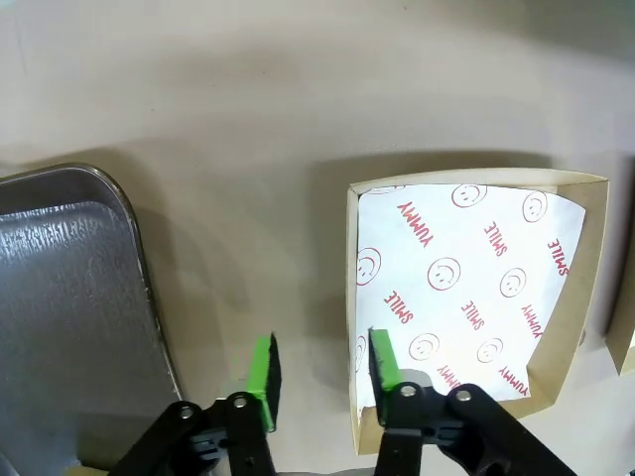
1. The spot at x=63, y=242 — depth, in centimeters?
I'd say 15.2 centimeters.
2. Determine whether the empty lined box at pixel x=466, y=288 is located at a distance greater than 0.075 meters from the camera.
yep
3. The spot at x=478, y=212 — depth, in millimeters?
Somewhere near 161 millimeters.
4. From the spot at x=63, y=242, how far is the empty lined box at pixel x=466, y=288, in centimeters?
21.0 centimeters or so.
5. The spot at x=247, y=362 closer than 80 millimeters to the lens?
nope
